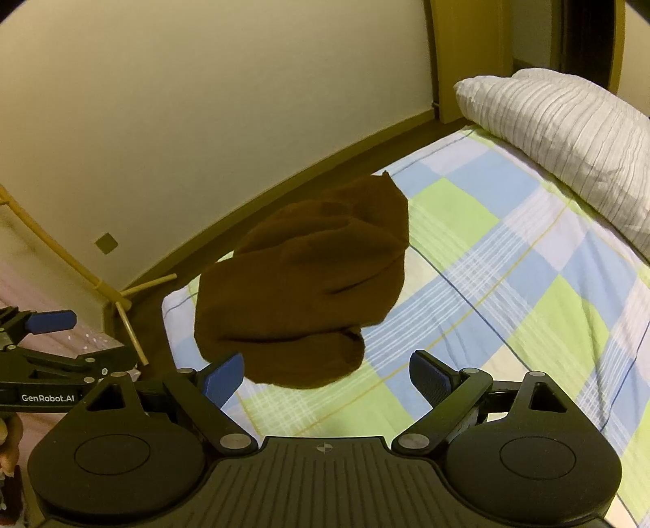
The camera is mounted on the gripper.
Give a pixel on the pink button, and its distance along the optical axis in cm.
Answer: There isn't a pink button in this view.
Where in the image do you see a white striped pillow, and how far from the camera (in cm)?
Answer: x=565, y=134, 38 centimetres
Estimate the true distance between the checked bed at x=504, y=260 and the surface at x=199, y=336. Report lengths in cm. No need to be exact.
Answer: 48 centimetres
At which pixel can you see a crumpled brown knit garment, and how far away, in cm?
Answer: x=309, y=284, 39 centimetres
